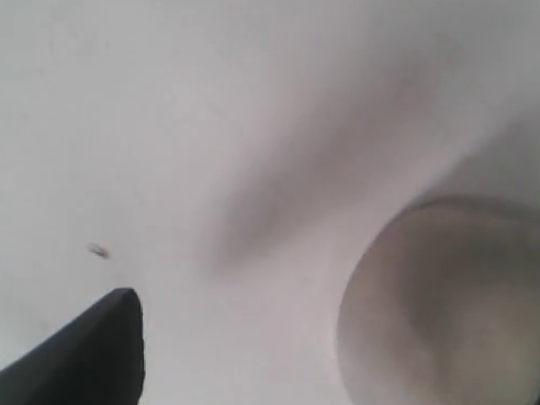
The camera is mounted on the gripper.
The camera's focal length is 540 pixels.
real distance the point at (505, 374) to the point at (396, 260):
6.0 cm
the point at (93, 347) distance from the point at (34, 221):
5.7 cm
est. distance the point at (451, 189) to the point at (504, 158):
2.0 cm
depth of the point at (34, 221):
14.0 cm
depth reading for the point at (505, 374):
9.6 cm
